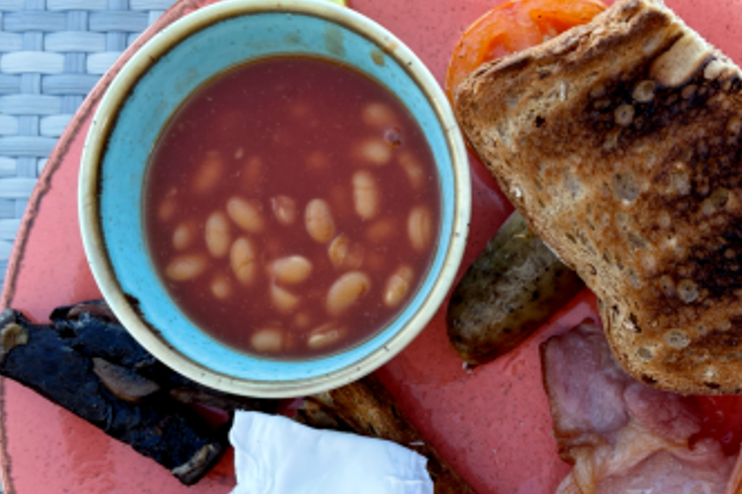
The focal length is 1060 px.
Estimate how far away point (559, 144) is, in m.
0.292
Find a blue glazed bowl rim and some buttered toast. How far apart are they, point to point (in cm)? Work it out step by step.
Blue glazed bowl rim: pixel (316, 365), depth ≈ 28.6 cm
Buttered toast: pixel (705, 209), depth ≈ 28.4 cm
Offset in the image plane ≈ 11.2 cm
Depth offset = 28.6 - 28.4 = 0.2 cm
Total distance = sqrt(offset in the image plane^2 + depth offset^2) = sqrt(11.2^2 + 0.2^2) = 11.2 cm
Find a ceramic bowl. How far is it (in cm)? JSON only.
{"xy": [146, 126], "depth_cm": 28.2}
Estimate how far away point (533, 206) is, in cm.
30.2
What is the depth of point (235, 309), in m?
0.293
